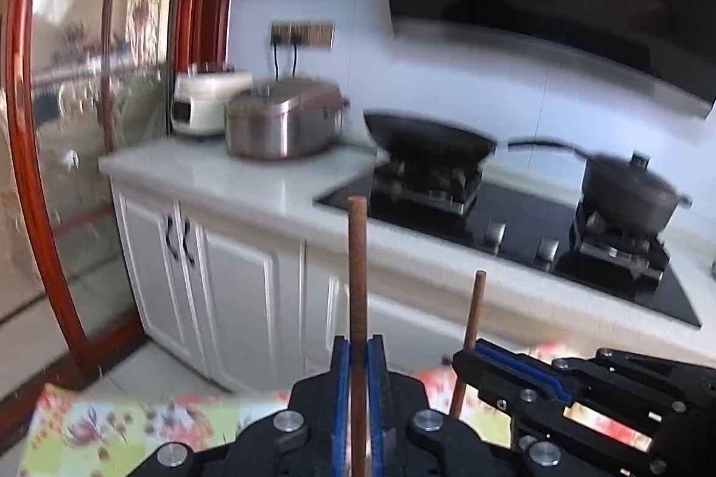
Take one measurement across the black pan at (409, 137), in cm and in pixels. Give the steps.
Physical span ≈ 26.0 cm
Edges: (367, 128), (490, 154)
Span in pixels = √((490 - 367)² + (154 - 128)²) = 126 px
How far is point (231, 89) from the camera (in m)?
1.041
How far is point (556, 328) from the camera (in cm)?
53.4
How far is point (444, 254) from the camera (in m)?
0.597
